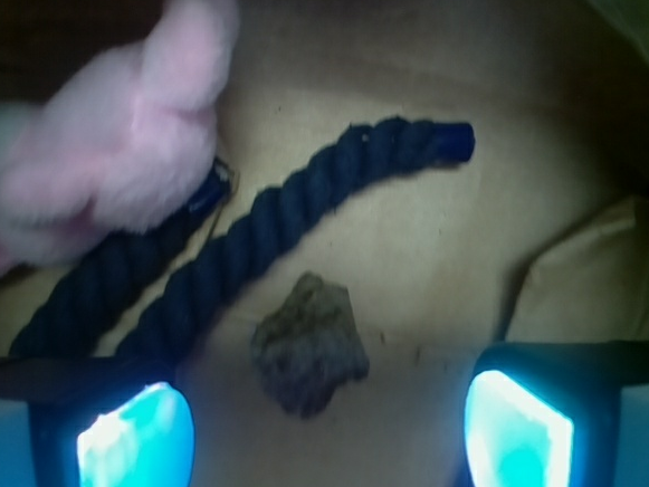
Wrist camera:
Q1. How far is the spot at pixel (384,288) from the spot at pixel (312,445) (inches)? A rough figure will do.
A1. I'd say 2 in.

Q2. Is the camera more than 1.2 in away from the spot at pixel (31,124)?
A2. Yes.

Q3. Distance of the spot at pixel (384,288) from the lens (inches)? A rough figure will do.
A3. Maybe 5 in.

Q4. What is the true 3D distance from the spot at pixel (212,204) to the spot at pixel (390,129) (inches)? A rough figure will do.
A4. My estimate is 2 in.

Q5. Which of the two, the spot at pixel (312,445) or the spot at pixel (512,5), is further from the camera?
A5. The spot at pixel (312,445) is farther.

